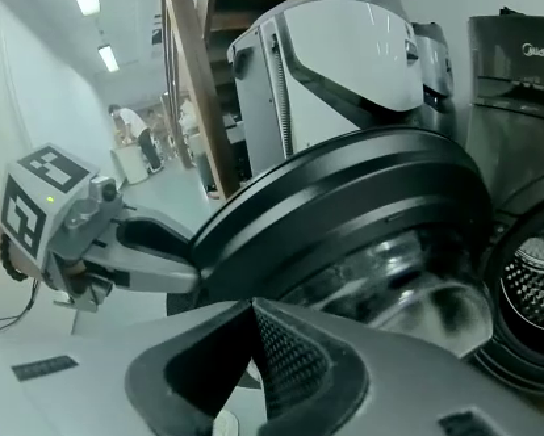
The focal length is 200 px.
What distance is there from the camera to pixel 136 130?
2960 mm

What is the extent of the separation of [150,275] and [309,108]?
58.6 centimetres

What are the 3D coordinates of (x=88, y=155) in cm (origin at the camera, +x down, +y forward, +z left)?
(-73.8, 178.7, 224.2)

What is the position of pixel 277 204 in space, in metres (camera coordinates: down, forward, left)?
(-0.010, 0.140, -0.004)

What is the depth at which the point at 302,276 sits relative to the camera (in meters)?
0.155

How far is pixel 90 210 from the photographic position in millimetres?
129

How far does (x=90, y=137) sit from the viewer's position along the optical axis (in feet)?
6.183

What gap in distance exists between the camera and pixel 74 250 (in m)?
0.108

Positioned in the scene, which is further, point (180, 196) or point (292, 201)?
point (180, 196)

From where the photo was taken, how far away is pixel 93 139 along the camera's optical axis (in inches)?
79.12

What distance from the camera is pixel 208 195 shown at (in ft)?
6.093

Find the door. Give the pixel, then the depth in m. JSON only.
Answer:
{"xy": [356, 216], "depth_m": 0.146}

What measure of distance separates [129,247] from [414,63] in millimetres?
822

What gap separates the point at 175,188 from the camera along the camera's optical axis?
2369 millimetres

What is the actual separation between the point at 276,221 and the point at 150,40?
408.0 centimetres

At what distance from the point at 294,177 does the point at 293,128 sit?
547mm

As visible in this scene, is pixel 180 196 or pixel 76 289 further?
pixel 180 196
